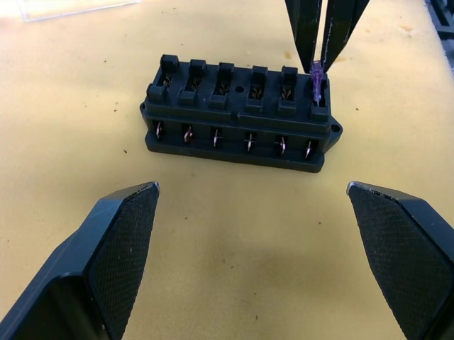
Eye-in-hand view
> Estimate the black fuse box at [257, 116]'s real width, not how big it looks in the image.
2.1 in
